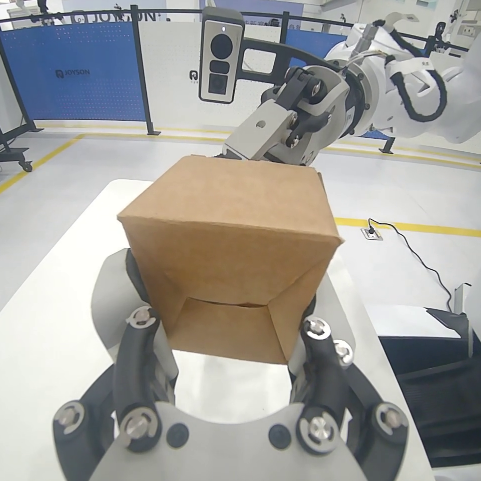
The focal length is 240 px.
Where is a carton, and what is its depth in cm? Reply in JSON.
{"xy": [225, 240], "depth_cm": 8.5}
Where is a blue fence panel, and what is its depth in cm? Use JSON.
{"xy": [71, 74], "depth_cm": 244.8}
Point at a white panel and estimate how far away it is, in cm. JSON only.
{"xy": [170, 99], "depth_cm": 262.6}
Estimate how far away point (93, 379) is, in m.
0.295
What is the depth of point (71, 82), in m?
2.510
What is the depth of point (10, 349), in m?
0.311
